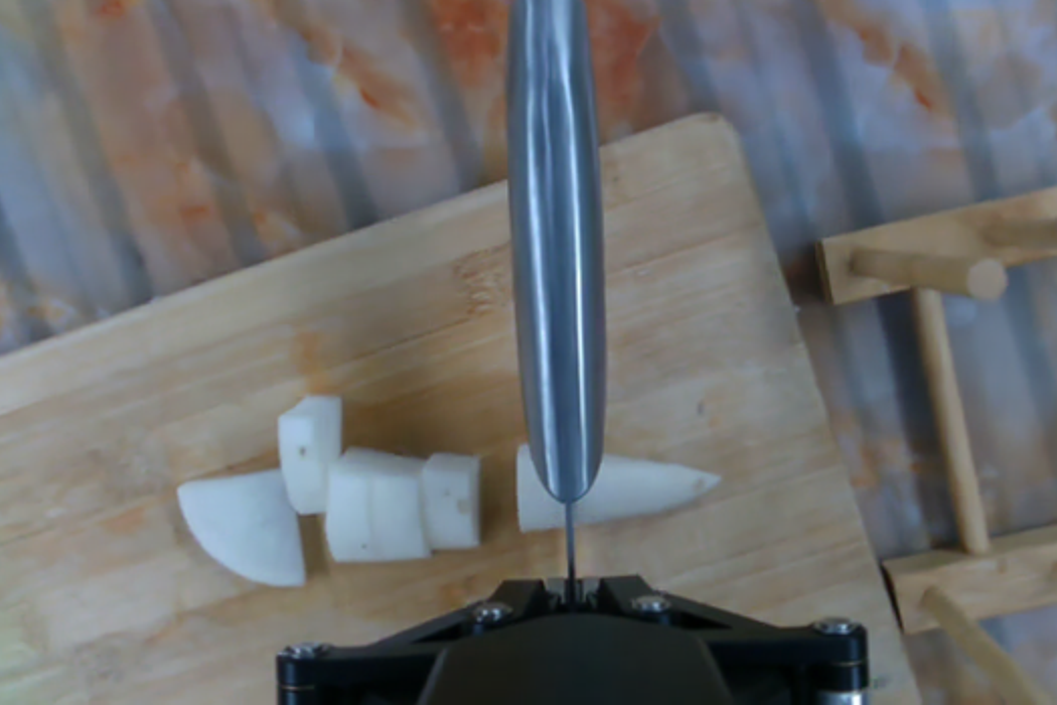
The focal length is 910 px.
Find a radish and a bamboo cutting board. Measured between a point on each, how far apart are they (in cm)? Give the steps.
Radish: at (242, 522), depth ≈ 29.5 cm
Bamboo cutting board: at (85, 613), depth ≈ 31.1 cm
Gap in the image plane ≈ 6.8 cm
Depth gap = 31.1 - 29.5 = 1.6 cm
Distance = √(gap in the image plane² + depth gap²) = √(6.8² + 1.6²) = 7.0 cm
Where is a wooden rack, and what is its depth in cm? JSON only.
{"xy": [1043, 565], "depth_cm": 30.4}
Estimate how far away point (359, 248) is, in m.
0.295
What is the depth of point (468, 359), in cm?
29.7
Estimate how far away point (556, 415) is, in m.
0.174
